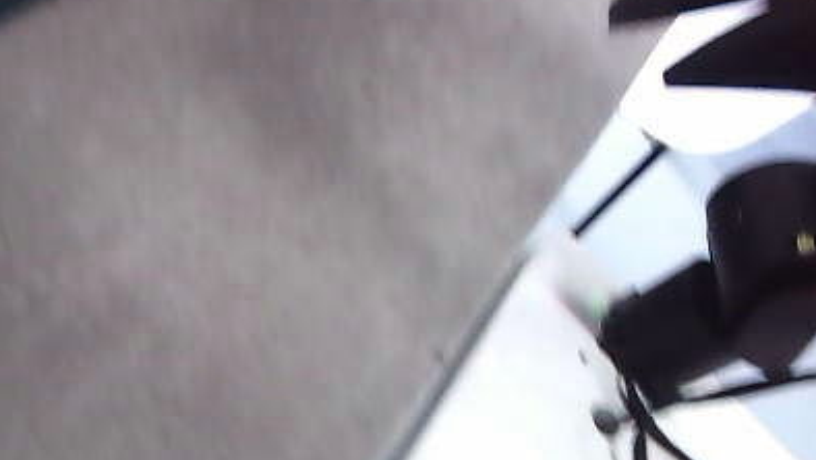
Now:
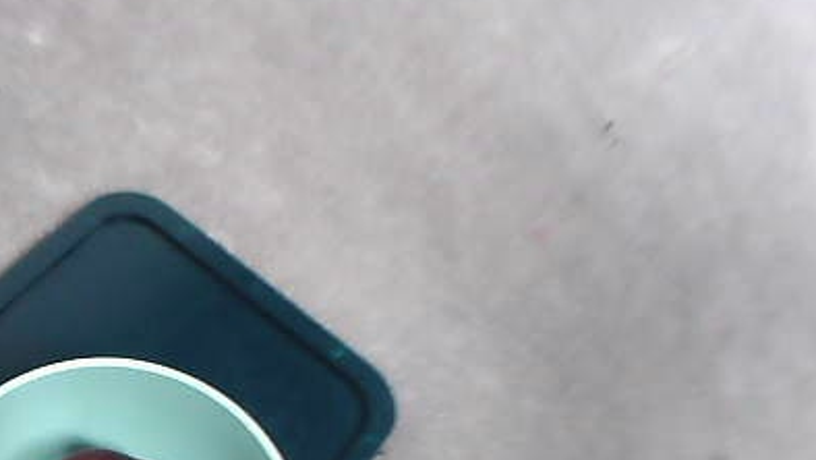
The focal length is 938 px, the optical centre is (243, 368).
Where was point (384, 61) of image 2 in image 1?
out of view
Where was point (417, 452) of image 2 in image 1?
out of view
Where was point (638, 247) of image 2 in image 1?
out of view
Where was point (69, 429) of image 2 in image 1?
out of view
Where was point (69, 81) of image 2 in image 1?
out of view
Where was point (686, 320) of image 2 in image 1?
out of view
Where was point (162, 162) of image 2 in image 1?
out of view
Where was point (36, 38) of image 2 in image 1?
out of view
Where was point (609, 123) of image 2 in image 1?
out of view
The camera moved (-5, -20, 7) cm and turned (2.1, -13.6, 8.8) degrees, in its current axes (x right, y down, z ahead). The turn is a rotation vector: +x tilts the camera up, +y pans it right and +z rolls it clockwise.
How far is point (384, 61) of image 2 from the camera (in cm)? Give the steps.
In image 1: out of view, so can't triangulate
Depth by eye: about 50.5 cm
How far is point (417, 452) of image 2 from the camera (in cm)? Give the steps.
In image 1: out of view, so can't triangulate
Depth by eye: about 39.9 cm
